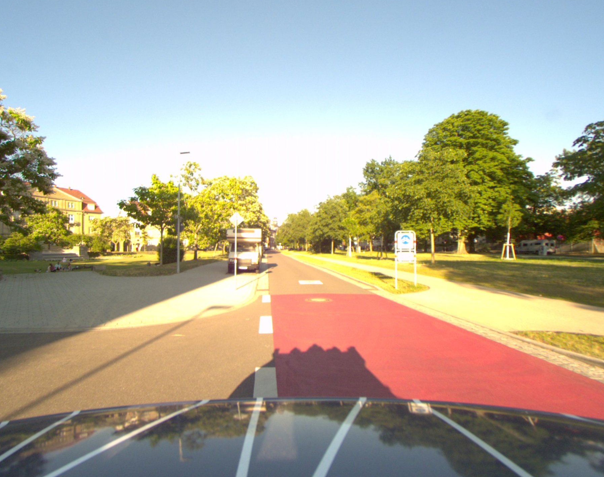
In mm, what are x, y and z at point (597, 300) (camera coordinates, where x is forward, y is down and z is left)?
(9401, 1679, -7791)

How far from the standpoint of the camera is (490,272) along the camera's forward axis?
1704 cm

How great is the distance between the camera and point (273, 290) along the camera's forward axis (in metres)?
12.5

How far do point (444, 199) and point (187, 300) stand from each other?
15.1 m

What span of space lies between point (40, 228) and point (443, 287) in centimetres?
8785

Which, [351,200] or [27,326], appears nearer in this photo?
[27,326]

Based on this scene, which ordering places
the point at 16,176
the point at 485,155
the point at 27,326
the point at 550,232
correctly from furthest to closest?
the point at 550,232 → the point at 485,155 → the point at 16,176 → the point at 27,326

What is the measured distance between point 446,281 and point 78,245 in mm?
78373

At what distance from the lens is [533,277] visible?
14.5 metres

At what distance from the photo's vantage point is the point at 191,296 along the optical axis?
10.1 meters

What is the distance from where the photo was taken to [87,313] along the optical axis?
7.11 m

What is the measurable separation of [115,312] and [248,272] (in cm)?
1224

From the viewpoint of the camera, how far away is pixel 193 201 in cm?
2668

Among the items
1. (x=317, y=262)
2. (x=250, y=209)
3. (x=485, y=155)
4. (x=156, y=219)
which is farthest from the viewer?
(x=250, y=209)

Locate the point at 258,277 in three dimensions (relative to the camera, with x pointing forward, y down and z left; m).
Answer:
(17.55, 2.29, 2.66)

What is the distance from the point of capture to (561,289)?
11002 mm

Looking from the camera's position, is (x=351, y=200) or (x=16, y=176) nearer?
(x=16, y=176)

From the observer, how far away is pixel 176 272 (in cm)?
1682

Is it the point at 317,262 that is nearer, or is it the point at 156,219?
the point at 156,219

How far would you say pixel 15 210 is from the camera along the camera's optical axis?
1384 cm

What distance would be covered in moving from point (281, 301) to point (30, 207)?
52.4 ft

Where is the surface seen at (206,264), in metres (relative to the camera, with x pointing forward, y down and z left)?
(24.97, 2.25, 8.30)

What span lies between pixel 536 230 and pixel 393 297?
232ft
